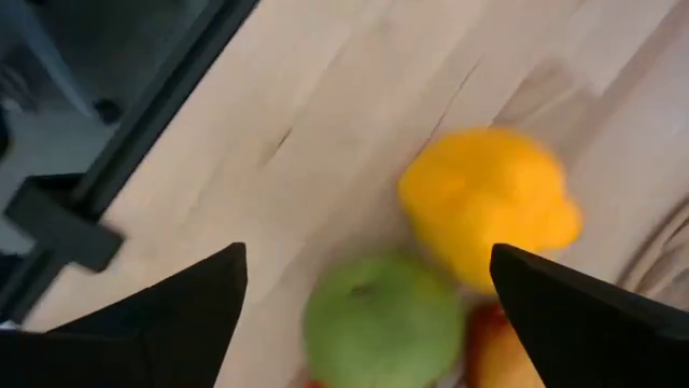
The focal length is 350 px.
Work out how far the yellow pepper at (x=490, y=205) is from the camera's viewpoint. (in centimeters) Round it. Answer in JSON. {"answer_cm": 15}
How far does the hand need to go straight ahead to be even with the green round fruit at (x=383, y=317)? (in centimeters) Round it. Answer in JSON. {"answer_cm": 3}
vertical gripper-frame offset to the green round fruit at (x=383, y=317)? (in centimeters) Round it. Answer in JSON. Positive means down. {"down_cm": 5}
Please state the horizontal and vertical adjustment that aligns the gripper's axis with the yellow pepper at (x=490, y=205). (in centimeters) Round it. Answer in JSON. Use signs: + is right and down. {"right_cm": 5, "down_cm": 0}
